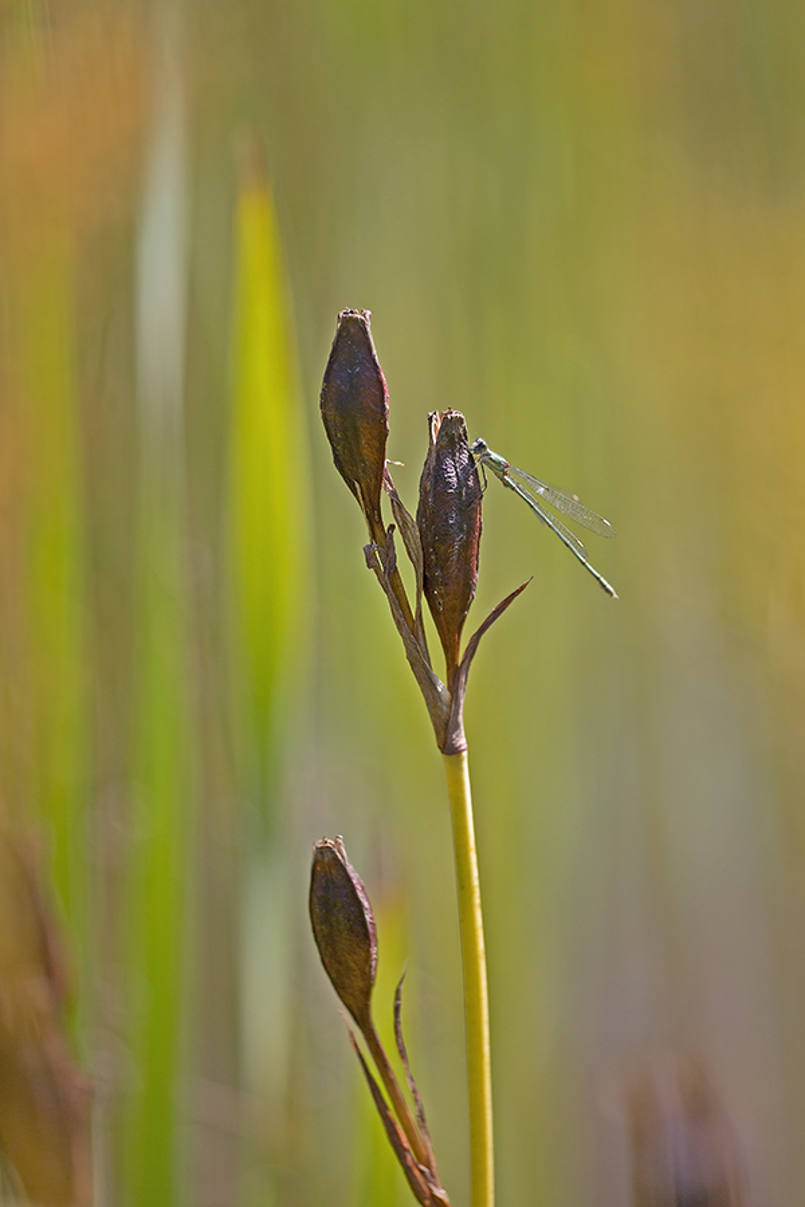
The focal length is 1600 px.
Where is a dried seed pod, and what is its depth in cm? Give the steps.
Pixel: (448, 529)
Endpoints: (448, 411), (451, 690)
Size in the image = √((451 − 448)² + (690 − 411)²) = 279 px
Real size ≈ 4.9 cm
Distance from the camera = focal length × real size ÷ size in the image = 1600 × 4.9 ÷ 279 = 28.1 cm
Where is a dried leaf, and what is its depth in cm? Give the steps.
Pixel: (411, 1077)
Endpoints: (400, 978), (435, 1174)
Size in the image = √((435 − 400)² + (1174 − 978)²) = 199 px
Real size ≈ 3.5 cm
Distance from the camera = focal length × real size ÷ size in the image = 1600 × 3.5 ÷ 199 = 28.1 cm
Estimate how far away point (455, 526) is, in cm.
28.3
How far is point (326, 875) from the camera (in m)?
0.291
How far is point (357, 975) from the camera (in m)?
0.289
